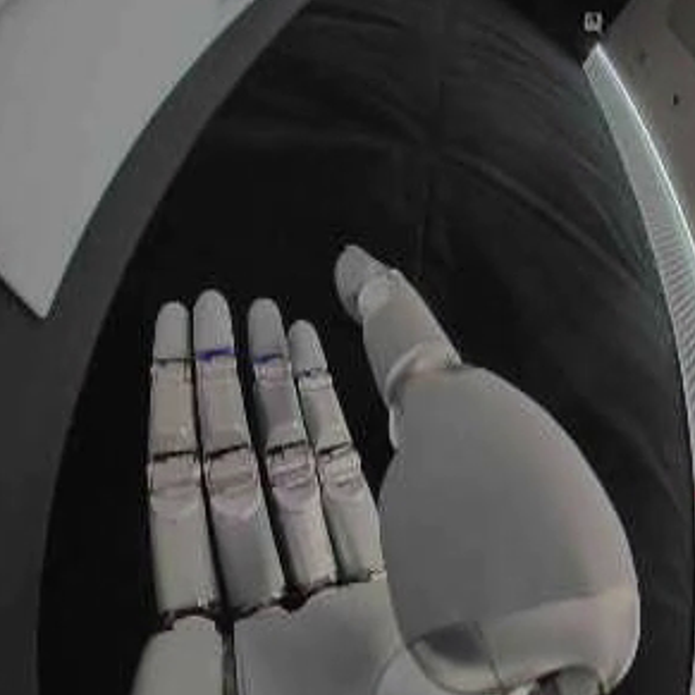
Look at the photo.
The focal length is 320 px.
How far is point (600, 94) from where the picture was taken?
Approx. 179.5 cm.
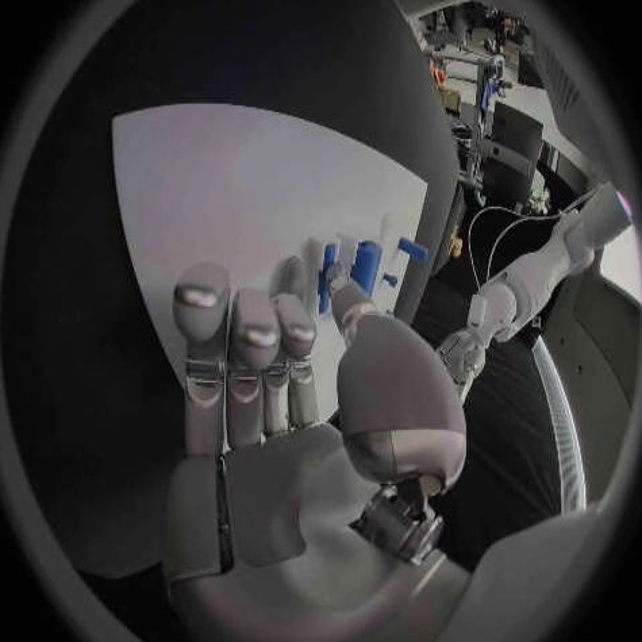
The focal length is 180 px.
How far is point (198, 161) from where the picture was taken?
Approx. 5.9 cm.
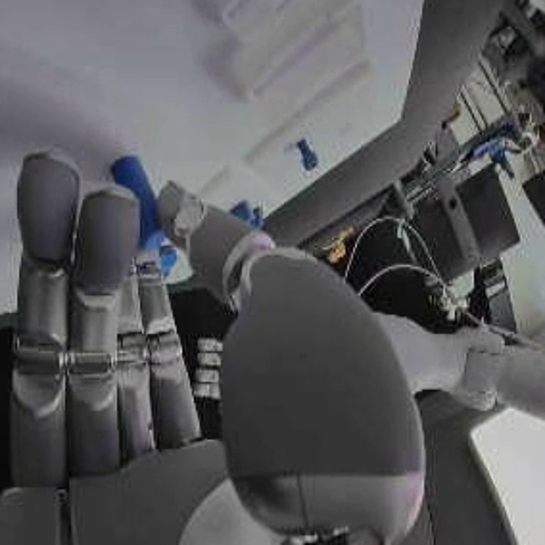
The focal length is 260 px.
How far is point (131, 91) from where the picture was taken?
Approx. 9.1 cm.
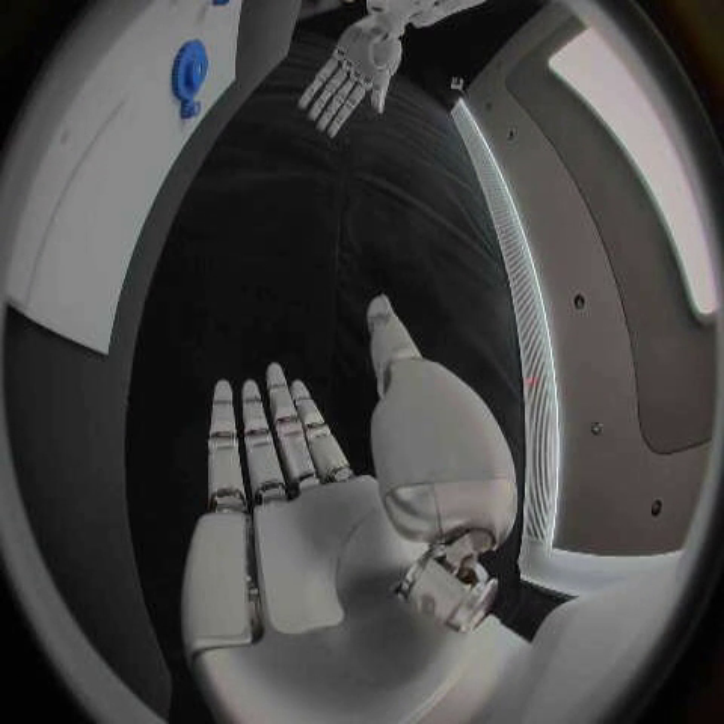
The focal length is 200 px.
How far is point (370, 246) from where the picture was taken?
Approx. 80.9 cm.
